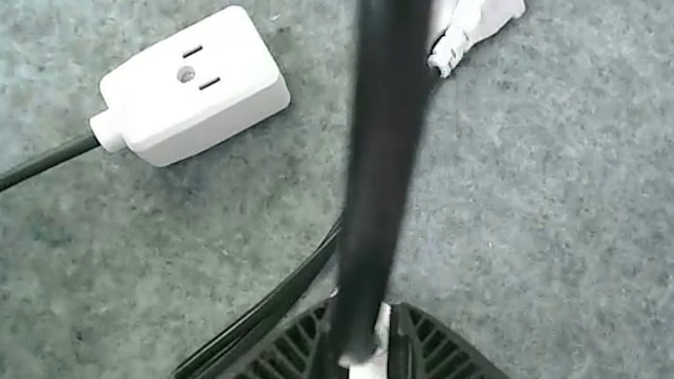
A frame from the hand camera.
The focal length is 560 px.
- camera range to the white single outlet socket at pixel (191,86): 16.2 centimeters
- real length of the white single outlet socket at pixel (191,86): 5.5 centimeters
